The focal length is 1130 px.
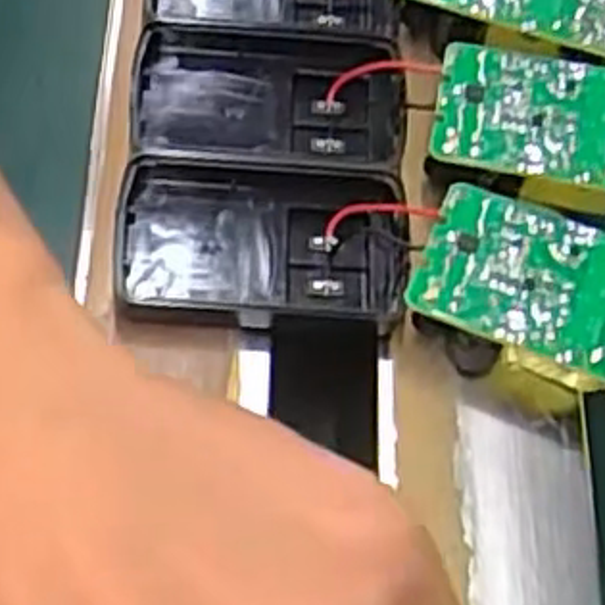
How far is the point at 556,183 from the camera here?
0.911ft

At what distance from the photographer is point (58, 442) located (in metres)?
0.166

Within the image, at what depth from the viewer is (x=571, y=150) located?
280mm

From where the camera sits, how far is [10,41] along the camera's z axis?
517 mm

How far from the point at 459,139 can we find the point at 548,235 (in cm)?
3.2

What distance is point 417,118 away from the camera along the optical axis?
289mm

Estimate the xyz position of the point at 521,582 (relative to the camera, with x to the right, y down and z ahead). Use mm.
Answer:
(47, 61, 253)

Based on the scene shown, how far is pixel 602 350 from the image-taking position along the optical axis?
25.5 centimetres

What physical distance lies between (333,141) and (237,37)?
3.9 cm

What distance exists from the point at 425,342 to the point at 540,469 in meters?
0.039

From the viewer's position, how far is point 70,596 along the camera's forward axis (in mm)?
152

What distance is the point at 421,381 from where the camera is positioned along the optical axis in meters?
0.272

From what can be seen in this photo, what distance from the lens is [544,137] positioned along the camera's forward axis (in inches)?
11.07

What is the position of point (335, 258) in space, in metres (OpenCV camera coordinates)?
(0.008, -0.011, 0.284)

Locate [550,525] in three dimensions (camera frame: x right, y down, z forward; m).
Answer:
(0.056, 0.050, 0.262)
